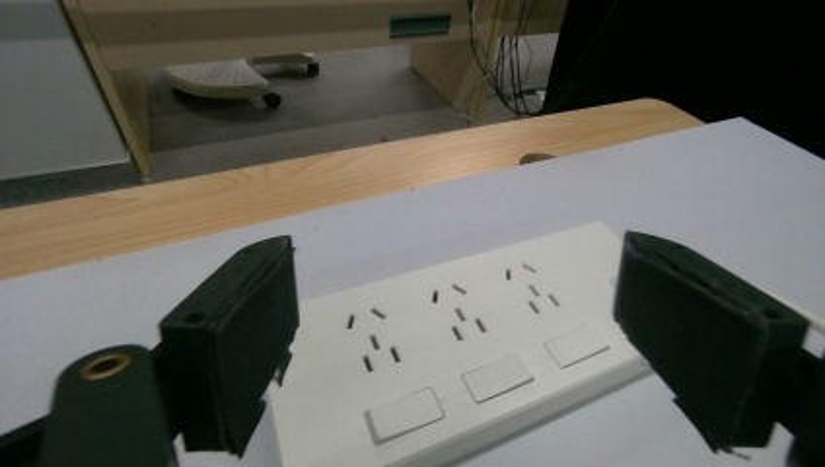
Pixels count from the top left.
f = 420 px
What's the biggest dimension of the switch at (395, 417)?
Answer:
0.028 m
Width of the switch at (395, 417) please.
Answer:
0.013 m
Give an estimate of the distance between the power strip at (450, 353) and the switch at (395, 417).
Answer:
0.038 m
